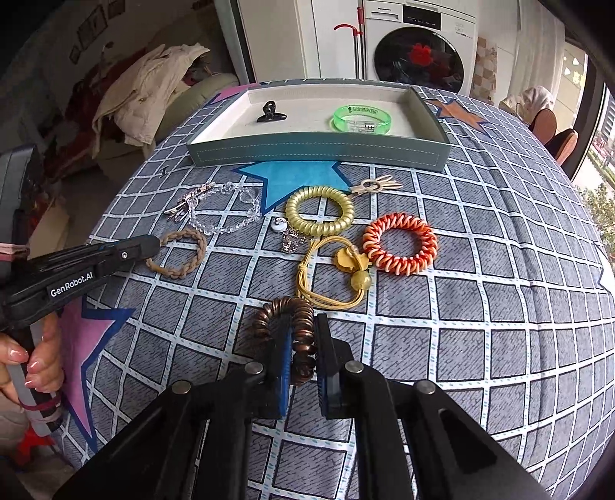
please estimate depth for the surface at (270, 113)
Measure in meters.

0.288 meters

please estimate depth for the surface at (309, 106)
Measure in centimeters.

31.7 centimeters

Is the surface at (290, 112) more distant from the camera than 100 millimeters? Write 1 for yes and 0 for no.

1

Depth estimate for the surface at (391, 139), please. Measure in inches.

7.5 inches

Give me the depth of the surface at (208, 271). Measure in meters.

0.176 meters

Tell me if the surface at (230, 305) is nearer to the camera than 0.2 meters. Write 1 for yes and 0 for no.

1

